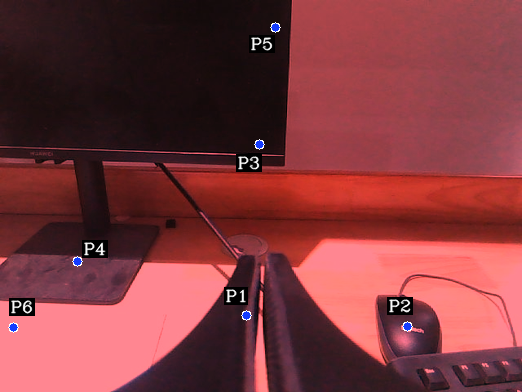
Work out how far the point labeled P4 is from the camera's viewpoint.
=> 524 millimetres
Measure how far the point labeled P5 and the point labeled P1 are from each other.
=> 384 millimetres
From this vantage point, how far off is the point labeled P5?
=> 417 millimetres
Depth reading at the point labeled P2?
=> 387 millimetres
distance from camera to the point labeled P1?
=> 82 millimetres
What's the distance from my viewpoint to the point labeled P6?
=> 414 millimetres
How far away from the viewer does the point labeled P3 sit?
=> 452 millimetres
